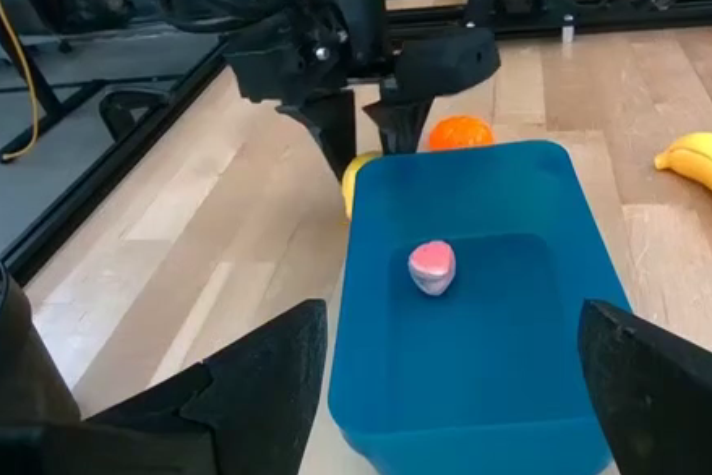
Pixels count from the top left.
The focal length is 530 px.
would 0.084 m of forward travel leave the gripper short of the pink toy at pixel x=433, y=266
Yes.
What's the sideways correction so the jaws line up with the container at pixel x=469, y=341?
Right: 0.023 m.
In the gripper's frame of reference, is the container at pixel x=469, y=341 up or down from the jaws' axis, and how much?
Down: 0.102 m.
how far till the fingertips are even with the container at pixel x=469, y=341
Roughly 0.161 m.
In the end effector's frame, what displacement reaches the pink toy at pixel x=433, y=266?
Right: 0.004 m, then down: 0.068 m, then forward: 0.188 m.
